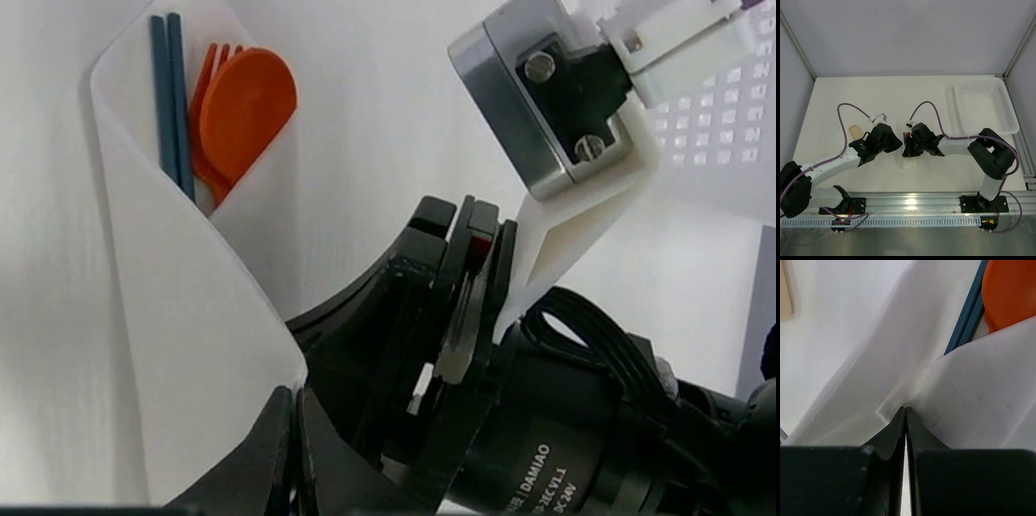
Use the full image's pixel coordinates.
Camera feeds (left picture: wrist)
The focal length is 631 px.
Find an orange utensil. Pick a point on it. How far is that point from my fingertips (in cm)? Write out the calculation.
Where the fingertips would meet: at (291, 408), depth ≈ 14.9 cm
Orange utensil: at (247, 101), depth ≈ 22.9 cm
Forward = object depth − fingertip depth = 22.9 − 14.9 = 8.0 cm
Right of the fingertips ≈ -1.8 cm
Down from the fingertips ≈ -10.2 cm
Distance = √(forward² + right² + down²) = √(8.0² + (-1.8)² + (-10.2)²) = 13.1 cm
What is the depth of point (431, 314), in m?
0.149
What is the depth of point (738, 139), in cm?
33.0
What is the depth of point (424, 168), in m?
0.293
